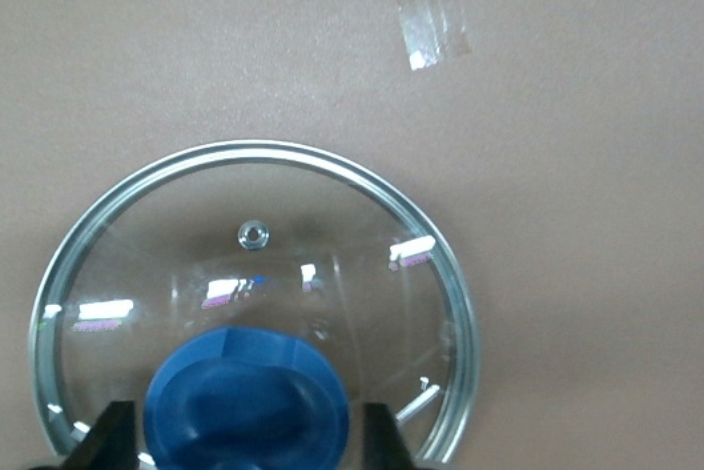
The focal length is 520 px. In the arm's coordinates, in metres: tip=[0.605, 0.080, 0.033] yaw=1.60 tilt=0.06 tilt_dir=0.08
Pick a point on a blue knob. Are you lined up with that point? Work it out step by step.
Blue knob: at (248, 416)
Going straight down, the gripper lands at: (249, 423)
Gap right in the image ≈ 0.000 m
Gap up in the image ≈ 0.003 m
Image right, in the arm's axes = (cos(yaw), sin(yaw)) = (cos(1.60), sin(1.60)) = (-0.029, 1.000)
Image up, in the arm's axes = (-sin(yaw), cos(yaw)) = (-1.000, -0.029)
Move = gap right × image right + gap up × image up = 0.000 × (-0.029, 1.000) + 0.003 × (-1.000, -0.029) = (-0.003, 0.000) m
Target = tip + move = (0.605, 0.080) + (-0.003, 0.000) = (0.602, 0.080) m
Length of the move = √((-0.003)² + 0.000²) = 0.003 m
Lined up (within 0.02 m)? 0.003 < 0.02, so yes
